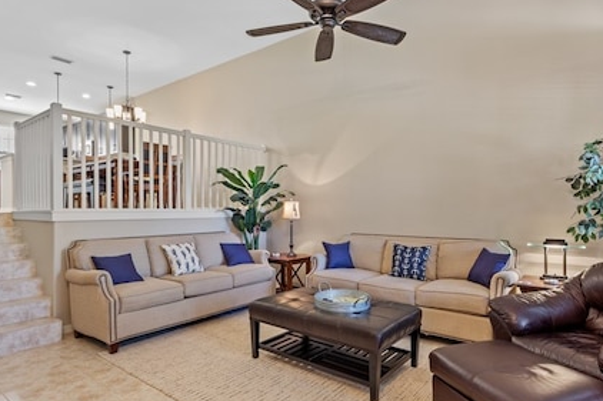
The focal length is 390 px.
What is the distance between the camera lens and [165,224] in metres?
4.97

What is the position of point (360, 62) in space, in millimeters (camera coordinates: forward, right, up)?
(5284, 810, 1853)

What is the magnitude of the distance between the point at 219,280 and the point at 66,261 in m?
1.56

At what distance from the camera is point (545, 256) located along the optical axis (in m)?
3.55

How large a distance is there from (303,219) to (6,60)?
577 centimetres

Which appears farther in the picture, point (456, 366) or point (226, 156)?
point (226, 156)

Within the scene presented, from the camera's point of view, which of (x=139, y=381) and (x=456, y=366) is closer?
(x=456, y=366)

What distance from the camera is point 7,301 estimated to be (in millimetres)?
3897

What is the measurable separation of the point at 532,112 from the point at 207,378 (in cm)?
397

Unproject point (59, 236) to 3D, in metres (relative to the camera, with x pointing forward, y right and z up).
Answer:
(4.03, -2.48, -0.38)

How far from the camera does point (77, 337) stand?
3.89 m

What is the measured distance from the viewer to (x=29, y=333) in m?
3.60

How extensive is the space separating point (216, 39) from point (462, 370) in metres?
5.77

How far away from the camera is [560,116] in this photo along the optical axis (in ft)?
12.4

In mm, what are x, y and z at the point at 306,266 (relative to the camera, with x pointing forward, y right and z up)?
(5633, 84, -981)

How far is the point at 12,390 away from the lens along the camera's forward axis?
278cm

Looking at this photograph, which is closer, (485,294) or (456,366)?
(456,366)

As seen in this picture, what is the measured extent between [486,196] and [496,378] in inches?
105

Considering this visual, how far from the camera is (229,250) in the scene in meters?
5.07

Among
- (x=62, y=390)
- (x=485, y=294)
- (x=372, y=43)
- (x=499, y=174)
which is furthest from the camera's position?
(x=372, y=43)

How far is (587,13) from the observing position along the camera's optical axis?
12.1 ft

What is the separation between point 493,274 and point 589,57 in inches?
88.6

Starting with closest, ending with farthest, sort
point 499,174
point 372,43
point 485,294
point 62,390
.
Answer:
point 62,390 → point 485,294 → point 499,174 → point 372,43
